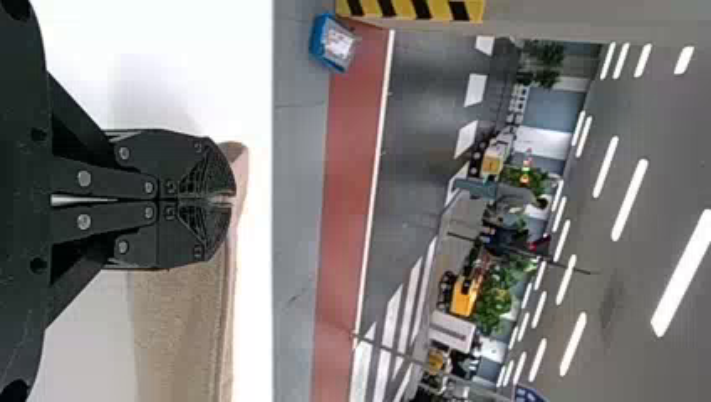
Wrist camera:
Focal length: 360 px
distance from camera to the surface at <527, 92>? 12.56 m
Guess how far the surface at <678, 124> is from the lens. 4.37 m
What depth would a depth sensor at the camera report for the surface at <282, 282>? 2.21 m
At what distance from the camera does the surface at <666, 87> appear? 5.09 m
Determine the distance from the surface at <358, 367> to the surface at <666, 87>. 5.68 m
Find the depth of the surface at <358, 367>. 4.09 m
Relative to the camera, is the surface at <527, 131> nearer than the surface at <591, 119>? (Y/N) N
